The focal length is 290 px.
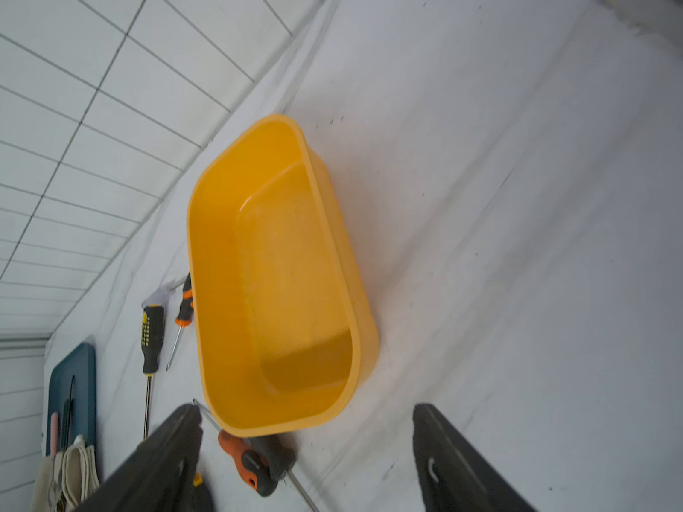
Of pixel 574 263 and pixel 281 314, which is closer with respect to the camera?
pixel 574 263

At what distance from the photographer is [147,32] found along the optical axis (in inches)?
12.09

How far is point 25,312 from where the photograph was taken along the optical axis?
0.570m

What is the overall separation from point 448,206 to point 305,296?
0.146m

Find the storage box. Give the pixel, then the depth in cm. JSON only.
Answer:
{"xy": [217, 229], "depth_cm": 32.1}

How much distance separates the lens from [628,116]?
19.3 centimetres

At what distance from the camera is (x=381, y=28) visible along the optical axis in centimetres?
28.8

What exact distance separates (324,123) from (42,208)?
0.487 m

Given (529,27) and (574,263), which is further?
(529,27)

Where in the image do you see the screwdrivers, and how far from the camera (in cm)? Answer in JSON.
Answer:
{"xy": [153, 332], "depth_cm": 38.1}

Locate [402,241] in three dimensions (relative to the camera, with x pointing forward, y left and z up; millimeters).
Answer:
(244, -48, 11)

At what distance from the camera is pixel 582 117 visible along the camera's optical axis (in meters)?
0.202

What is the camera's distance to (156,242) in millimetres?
456

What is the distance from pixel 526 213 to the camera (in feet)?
0.680

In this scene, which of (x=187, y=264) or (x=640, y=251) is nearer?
(x=640, y=251)

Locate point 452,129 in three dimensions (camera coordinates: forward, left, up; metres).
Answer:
(0.239, -0.086, 0.093)

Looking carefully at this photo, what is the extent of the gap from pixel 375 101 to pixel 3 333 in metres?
0.958

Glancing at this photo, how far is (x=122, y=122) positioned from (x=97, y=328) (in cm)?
40.0

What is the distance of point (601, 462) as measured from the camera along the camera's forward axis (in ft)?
0.565
